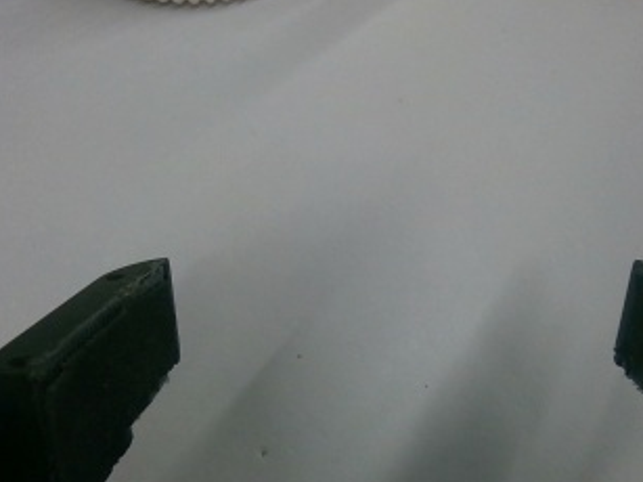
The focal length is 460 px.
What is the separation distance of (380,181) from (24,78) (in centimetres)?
14.7

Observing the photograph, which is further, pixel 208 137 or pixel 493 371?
pixel 208 137

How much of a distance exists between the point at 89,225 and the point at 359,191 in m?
0.088

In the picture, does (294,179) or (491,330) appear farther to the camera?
(294,179)

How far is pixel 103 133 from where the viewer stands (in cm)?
17.3

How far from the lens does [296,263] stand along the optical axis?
0.469 ft

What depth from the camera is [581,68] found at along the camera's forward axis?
19.5 cm

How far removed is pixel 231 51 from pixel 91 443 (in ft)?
0.564

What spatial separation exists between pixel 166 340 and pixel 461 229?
100 millimetres

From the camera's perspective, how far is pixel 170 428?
0.117 meters

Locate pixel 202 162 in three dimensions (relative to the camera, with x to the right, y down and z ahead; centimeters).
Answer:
(-4.2, -2.8, 16.5)

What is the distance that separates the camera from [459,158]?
0.166 m

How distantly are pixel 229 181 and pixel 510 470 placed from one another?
122 millimetres

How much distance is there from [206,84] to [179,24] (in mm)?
44

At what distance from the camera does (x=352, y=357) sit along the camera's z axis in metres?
0.127

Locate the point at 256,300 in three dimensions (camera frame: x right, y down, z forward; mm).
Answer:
(-19, 18, 136)

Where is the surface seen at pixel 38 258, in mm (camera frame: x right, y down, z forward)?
(-86, 5, 144)

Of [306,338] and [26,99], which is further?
[26,99]

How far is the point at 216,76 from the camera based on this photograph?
0.623 ft

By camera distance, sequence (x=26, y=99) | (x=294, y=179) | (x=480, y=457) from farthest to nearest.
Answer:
(x=26, y=99) → (x=294, y=179) → (x=480, y=457)

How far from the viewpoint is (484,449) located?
113 mm

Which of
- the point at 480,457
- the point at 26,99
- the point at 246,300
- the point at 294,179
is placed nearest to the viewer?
the point at 480,457

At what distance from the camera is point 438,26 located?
0.210 meters
